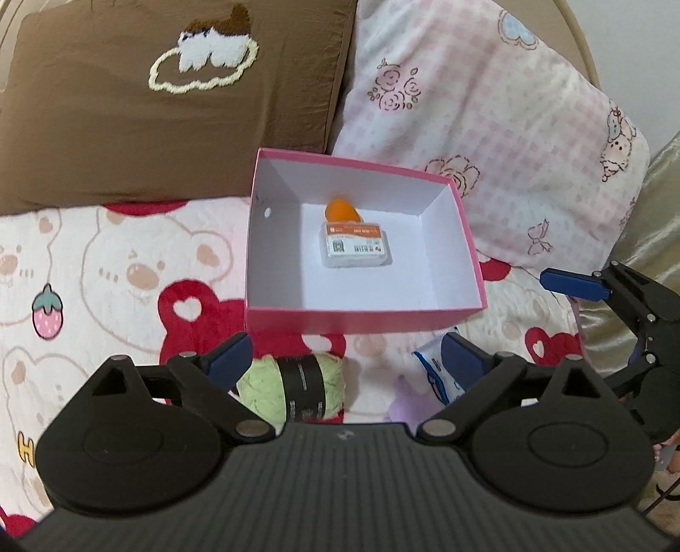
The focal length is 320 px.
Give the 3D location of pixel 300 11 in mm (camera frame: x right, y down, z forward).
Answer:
(-54, -311, 294)

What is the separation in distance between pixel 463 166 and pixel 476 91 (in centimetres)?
12.3

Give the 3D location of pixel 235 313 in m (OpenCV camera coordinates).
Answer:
(-0.135, 0.059, 0.378)

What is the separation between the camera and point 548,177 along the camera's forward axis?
17.30 inches

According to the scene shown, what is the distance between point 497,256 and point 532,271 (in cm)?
7.9

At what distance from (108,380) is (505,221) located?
0.562 m

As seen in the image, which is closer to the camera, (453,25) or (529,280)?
(453,25)

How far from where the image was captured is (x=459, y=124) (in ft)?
1.322

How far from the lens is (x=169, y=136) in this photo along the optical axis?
1.131 ft

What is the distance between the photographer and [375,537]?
1.36 inches

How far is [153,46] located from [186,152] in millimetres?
162

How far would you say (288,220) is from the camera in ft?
1.519

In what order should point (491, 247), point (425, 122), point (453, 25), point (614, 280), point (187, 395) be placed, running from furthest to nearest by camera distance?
point (491, 247)
point (425, 122)
point (453, 25)
point (614, 280)
point (187, 395)

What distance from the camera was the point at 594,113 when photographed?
13.88 inches

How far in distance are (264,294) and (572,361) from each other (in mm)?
364

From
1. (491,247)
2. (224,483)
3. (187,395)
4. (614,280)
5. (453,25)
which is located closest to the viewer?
(224,483)

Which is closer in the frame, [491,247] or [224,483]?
[224,483]

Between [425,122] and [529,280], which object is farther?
[529,280]

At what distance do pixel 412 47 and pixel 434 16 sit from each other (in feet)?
0.181

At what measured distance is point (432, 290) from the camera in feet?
1.579

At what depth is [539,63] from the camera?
12.95 inches

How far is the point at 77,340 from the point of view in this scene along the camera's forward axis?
27.3 centimetres

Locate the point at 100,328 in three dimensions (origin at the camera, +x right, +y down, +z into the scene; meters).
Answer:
(-0.293, 0.076, 0.293)
